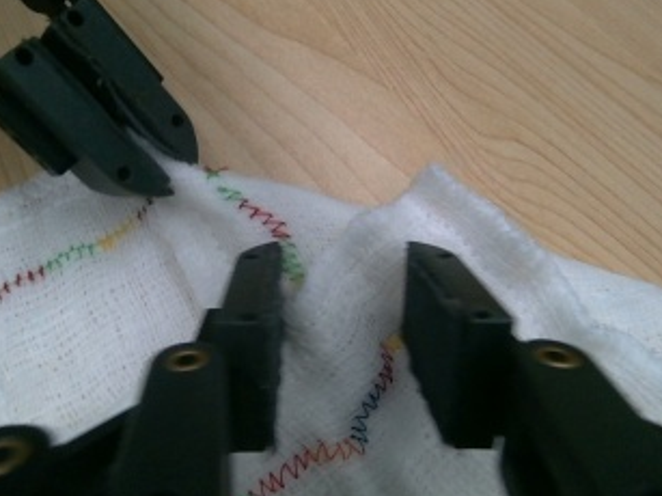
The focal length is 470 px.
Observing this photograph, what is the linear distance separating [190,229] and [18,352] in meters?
0.042

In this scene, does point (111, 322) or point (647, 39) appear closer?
point (111, 322)

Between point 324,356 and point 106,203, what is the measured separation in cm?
7.2

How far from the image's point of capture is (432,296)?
8.1cm

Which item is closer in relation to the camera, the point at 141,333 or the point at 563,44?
the point at 141,333

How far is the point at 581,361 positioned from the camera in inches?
2.65

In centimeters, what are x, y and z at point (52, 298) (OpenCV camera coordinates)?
(-5.8, 1.1, 9.4)

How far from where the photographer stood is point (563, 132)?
163 millimetres

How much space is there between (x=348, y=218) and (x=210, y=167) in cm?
5.2

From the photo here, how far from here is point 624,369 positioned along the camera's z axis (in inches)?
3.94

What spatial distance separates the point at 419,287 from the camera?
87 millimetres

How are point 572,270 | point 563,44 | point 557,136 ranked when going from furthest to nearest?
1. point 563,44
2. point 557,136
3. point 572,270

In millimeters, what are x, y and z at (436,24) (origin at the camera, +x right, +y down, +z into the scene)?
(40, -84, 179)

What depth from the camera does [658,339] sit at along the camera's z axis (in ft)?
0.384

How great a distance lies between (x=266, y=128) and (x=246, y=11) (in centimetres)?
5.5

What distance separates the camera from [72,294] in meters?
0.095

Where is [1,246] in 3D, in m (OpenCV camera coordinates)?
(-0.073, 0.000, 0.100)

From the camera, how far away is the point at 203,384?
2.33 inches

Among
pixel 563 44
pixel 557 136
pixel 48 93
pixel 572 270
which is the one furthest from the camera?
pixel 563 44

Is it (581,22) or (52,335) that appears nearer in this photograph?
(52,335)

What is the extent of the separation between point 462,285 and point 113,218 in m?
0.083

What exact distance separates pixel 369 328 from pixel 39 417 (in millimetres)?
66

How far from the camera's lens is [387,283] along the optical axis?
100 millimetres
